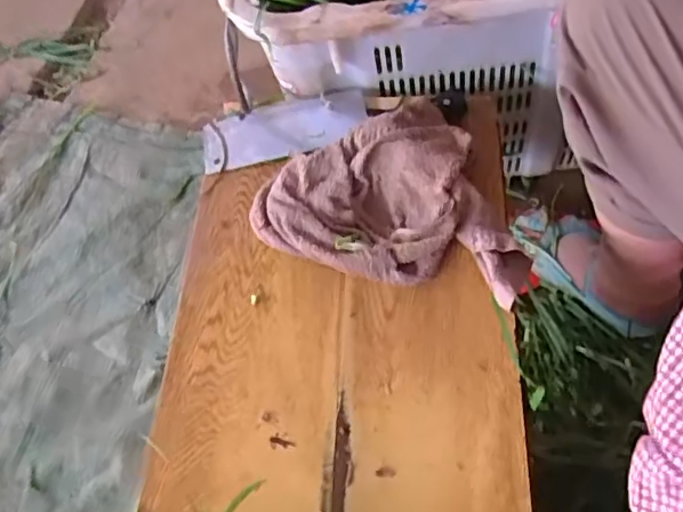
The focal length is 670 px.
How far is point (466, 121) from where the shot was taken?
26.55 inches

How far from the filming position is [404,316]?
22.91 inches

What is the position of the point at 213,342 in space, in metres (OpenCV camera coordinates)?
(-0.111, 0.074, 0.603)

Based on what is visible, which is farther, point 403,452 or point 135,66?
point 135,66

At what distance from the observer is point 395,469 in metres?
0.529

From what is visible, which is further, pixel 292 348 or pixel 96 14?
pixel 96 14

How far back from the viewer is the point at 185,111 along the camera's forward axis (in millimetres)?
1079

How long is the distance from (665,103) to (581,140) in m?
0.072

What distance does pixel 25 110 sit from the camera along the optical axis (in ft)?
3.756

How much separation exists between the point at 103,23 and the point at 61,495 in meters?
0.902

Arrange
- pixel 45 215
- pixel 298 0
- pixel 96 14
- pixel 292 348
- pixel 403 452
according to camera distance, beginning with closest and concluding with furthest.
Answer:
pixel 403 452 → pixel 292 348 → pixel 298 0 → pixel 45 215 → pixel 96 14

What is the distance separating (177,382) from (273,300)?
0.344ft

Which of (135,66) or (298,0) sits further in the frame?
(135,66)

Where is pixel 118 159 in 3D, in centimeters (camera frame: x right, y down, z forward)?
(-34.1, -15.0, 105.4)

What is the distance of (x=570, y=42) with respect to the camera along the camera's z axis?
0.457 m

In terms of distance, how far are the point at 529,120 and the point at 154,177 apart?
57.5cm

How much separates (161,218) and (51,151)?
0.771 feet

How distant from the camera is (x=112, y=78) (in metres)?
1.179

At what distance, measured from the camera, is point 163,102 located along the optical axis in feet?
3.609

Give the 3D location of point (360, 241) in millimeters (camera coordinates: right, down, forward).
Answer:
(18, -13, 601)

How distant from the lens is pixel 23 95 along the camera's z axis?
117.3cm

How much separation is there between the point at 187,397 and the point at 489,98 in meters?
0.426

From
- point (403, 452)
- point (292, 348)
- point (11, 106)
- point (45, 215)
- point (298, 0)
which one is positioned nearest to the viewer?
point (403, 452)
